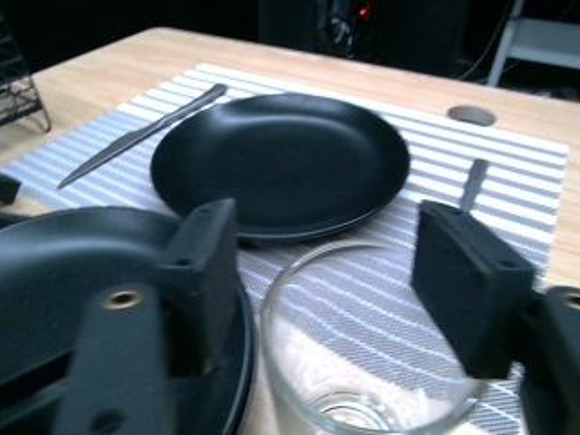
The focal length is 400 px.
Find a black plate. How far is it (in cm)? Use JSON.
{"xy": [294, 153], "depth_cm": 35.5}
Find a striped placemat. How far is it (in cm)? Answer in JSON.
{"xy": [517, 200], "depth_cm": 31.2}
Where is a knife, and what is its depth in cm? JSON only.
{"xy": [131, 138], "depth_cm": 39.5}
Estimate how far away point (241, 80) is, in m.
0.501
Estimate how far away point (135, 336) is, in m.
0.061
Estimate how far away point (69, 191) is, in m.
0.338
